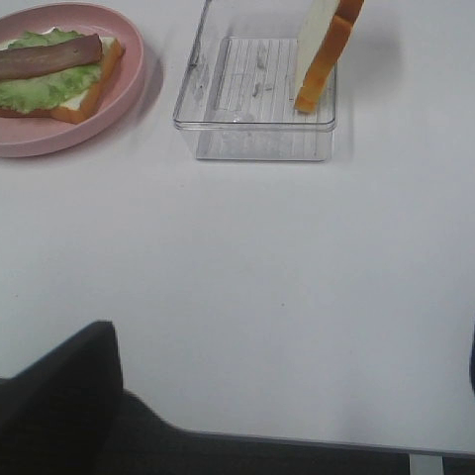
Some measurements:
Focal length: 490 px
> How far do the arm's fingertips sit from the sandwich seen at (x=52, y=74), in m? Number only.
0.427
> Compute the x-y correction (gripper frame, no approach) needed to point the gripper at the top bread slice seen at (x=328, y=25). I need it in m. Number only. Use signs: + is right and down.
(0.038, -0.076)
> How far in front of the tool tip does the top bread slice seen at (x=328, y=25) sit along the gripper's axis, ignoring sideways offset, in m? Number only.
0.310
